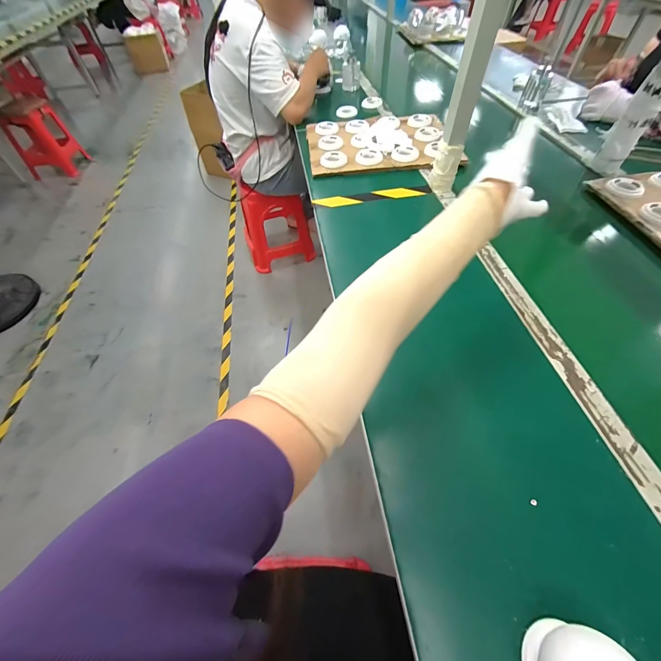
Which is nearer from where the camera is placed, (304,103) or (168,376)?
(304,103)

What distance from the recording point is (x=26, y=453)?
4.004 feet

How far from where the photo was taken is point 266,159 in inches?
51.77

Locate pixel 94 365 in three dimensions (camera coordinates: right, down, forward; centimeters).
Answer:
(-109.7, 16.3, 139.6)

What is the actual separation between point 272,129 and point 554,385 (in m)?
1.370

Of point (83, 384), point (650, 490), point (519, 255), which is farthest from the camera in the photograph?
point (83, 384)

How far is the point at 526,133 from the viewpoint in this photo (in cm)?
34.0

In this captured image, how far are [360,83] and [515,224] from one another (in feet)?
2.898

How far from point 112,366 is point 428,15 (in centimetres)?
263.4

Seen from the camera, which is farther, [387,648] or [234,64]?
[234,64]

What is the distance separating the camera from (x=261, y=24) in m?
0.960

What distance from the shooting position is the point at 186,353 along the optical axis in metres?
1.451

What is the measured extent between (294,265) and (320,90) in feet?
2.930

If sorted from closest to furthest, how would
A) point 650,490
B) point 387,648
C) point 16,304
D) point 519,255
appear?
point 650,490
point 387,648
point 519,255
point 16,304

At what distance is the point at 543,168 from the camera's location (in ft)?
3.371

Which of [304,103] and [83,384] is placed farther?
[83,384]

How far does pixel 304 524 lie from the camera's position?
0.967 meters

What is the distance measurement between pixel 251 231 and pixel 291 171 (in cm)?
42.3

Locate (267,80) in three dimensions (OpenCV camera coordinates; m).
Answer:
(-0.218, -0.861, 1.037)

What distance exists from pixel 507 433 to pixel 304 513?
777 millimetres

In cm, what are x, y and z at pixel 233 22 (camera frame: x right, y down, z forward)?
(-32.6, -103.0, 100.6)

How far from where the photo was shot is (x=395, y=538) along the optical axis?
433mm

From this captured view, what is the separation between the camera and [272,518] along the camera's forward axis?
172mm
